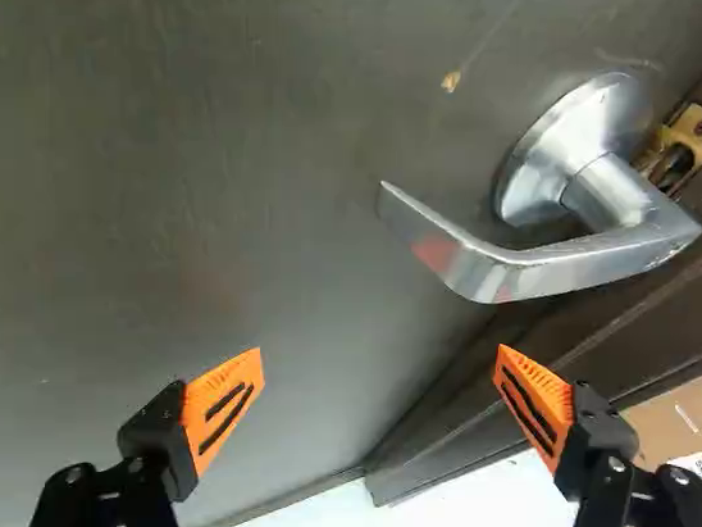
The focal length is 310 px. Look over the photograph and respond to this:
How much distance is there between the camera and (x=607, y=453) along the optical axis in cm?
9.9

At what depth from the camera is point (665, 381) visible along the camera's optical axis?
6.99 inches

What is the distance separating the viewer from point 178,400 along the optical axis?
0.426ft

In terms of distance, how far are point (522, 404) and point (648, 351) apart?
0.415ft

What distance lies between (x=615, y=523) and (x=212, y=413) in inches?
5.92

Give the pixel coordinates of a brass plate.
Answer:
[700, 130]

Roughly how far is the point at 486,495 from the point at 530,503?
151 millimetres

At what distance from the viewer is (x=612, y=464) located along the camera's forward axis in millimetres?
92

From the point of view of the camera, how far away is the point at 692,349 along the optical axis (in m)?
0.16

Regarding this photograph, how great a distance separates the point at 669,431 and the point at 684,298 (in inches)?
35.37

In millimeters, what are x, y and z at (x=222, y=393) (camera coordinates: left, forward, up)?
(60, 145, -61)

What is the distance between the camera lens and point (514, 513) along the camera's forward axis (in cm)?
83.2

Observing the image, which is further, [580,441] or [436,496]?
[436,496]

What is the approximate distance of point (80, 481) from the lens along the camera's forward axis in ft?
0.32

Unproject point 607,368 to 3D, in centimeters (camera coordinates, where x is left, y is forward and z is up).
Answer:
(-19.5, 21.1, -8.0)

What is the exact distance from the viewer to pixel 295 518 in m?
0.77

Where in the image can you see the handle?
(566, 268)

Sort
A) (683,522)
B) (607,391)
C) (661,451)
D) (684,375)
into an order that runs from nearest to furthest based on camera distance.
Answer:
(683,522) → (684,375) → (607,391) → (661,451)

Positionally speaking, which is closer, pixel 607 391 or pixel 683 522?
pixel 683 522
